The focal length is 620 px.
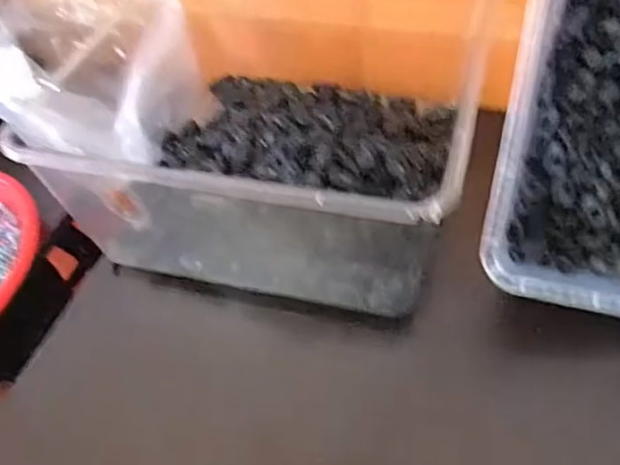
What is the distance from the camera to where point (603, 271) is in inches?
16.16

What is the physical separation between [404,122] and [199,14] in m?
0.239

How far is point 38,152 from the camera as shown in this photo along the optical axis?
0.430 m

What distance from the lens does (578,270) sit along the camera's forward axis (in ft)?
1.359

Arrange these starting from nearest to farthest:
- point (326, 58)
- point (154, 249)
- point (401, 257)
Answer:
point (401, 257), point (154, 249), point (326, 58)

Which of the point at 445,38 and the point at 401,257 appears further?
the point at 445,38

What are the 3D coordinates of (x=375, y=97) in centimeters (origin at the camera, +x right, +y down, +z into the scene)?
(6.5, -13.4, 62.4)

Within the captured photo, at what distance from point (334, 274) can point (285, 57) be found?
11.52 inches

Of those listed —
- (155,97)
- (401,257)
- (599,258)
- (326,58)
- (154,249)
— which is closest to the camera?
(599,258)

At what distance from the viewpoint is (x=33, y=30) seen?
69.3cm

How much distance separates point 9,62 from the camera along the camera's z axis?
631 mm

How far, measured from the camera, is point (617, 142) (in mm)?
424

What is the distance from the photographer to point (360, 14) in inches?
23.78

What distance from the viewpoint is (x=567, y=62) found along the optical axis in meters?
0.434

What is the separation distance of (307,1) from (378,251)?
28.7 centimetres

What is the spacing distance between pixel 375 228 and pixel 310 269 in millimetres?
56

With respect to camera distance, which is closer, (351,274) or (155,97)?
(351,274)

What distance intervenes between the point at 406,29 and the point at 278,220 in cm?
25.8

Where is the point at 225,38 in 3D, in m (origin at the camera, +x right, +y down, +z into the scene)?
(-0.087, -0.199, 0.650)

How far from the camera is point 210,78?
67.7 centimetres

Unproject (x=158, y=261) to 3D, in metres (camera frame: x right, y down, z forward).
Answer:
(-0.124, 0.024, 0.514)

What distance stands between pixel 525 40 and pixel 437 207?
12.0cm

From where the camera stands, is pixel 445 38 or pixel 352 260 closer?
pixel 352 260
